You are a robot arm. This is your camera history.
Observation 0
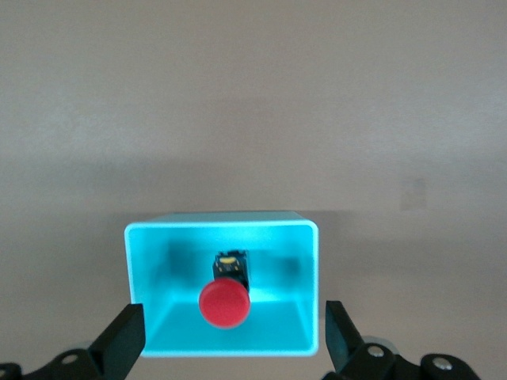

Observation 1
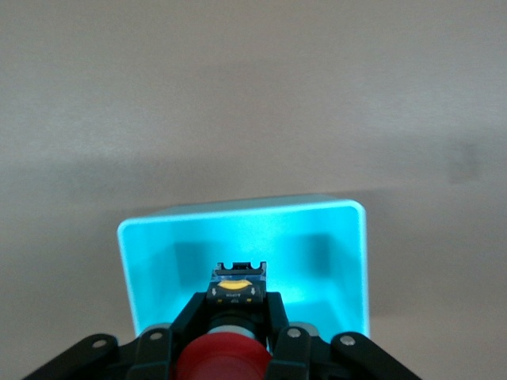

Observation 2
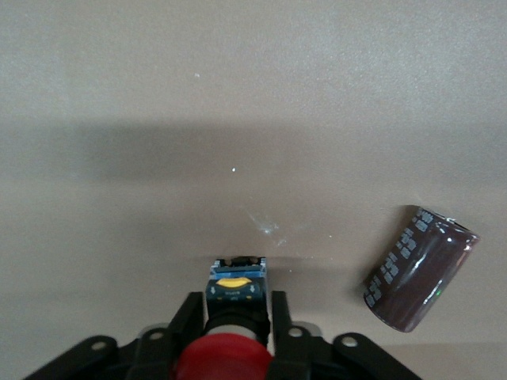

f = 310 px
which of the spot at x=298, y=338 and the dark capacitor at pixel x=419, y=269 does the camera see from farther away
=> The dark capacitor at pixel x=419, y=269
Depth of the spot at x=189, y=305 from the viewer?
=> 0.145 metres
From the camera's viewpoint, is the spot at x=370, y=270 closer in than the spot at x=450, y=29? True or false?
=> False
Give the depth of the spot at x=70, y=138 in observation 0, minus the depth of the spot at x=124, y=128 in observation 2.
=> 0.128 metres
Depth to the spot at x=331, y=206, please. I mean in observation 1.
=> 0.176 metres
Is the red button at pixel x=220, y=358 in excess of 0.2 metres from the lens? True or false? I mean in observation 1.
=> False
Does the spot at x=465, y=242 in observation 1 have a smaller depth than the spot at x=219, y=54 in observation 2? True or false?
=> False
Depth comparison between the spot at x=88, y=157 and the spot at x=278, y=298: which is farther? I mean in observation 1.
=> The spot at x=88, y=157
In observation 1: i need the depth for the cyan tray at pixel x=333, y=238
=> 0.239 metres
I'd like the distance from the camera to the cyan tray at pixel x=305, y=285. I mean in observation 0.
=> 0.265 metres
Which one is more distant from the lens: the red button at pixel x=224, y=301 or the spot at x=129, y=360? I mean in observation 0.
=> The red button at pixel x=224, y=301
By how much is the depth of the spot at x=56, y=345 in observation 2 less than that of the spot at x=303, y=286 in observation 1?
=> 0.055 metres
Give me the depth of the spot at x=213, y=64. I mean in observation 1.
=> 0.230 metres
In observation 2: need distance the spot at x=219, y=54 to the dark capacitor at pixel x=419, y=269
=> 0.147 metres
